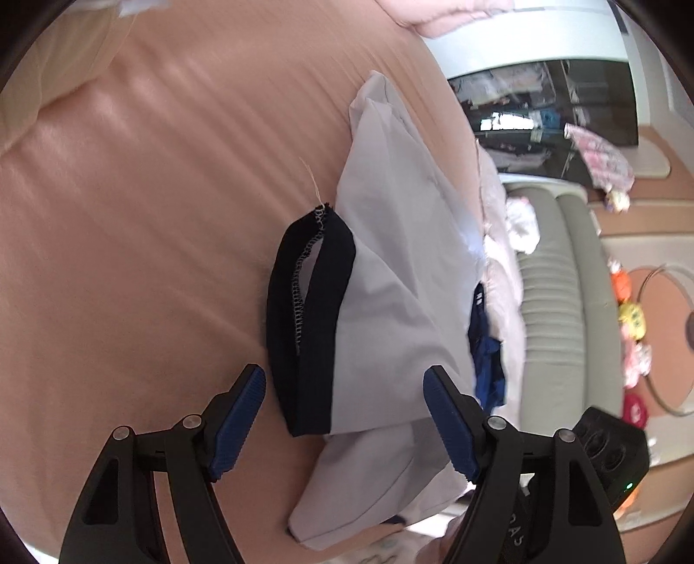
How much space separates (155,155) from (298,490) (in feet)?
0.64

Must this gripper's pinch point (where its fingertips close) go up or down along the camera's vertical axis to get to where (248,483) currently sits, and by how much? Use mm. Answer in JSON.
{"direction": "down", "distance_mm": 64}

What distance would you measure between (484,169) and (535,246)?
372 millimetres

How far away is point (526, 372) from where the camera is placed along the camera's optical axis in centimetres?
73.7

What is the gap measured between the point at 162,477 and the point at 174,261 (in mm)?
94

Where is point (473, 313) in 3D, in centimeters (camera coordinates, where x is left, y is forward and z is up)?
(-24.0, 45.2, -3.4)

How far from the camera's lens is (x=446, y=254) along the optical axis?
0.33 m

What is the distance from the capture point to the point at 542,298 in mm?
808

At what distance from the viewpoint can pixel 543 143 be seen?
4.146 feet

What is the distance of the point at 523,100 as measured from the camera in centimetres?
110.9

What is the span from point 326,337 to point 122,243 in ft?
0.34

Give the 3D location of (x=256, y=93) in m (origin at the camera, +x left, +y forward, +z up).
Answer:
(0.053, 0.126, 0.124)

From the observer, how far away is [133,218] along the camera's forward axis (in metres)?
0.08

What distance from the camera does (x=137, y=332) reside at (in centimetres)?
8.0

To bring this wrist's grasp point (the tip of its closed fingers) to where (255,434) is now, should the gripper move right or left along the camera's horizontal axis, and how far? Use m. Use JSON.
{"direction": "left", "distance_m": 0.044}

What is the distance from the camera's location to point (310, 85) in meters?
0.16

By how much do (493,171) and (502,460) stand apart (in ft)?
3.70

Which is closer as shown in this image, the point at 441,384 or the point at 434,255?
the point at 441,384

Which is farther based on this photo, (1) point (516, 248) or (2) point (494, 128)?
(2) point (494, 128)

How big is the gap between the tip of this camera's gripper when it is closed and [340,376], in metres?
0.008

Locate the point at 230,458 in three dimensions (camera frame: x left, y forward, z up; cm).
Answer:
(3.5, 6.7, -5.1)

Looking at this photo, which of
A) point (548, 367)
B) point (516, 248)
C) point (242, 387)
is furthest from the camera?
point (516, 248)

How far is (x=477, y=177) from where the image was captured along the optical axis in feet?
2.48

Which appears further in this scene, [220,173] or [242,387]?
[220,173]

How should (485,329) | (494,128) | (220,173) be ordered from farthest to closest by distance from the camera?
(494,128) > (485,329) > (220,173)

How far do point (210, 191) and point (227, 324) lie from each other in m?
0.06

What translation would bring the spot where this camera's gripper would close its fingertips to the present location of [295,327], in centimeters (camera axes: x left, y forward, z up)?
(2.3, 0.0, 1.9)
